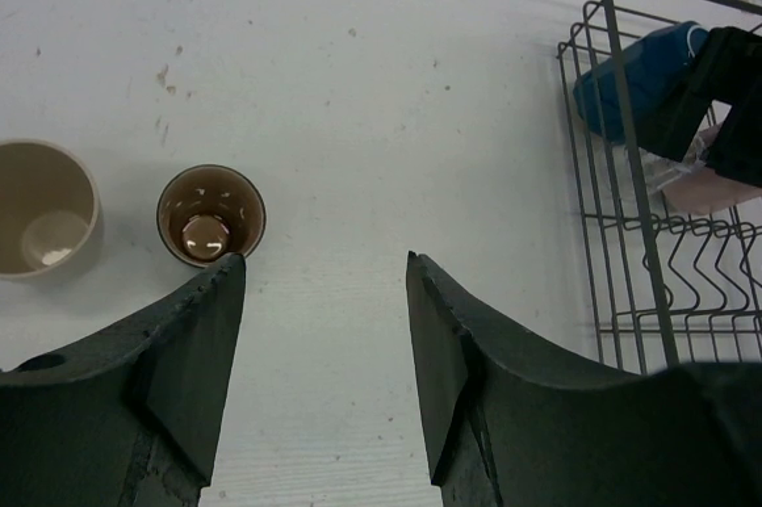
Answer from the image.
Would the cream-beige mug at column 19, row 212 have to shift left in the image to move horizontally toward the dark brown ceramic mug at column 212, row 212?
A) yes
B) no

B

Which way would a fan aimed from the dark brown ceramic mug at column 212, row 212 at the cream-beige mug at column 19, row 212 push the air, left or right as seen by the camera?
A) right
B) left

B

